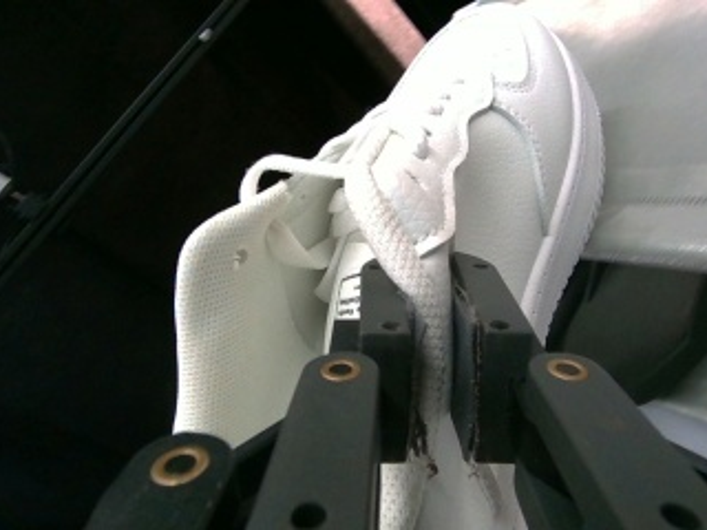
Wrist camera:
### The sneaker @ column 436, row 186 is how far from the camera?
About 0.105 m

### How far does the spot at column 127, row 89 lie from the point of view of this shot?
About 1.069 m

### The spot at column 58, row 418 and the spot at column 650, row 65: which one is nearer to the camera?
The spot at column 650, row 65

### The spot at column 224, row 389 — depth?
About 0.107 m

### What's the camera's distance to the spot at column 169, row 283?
About 1.194 m

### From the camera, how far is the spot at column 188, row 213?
About 1.187 m

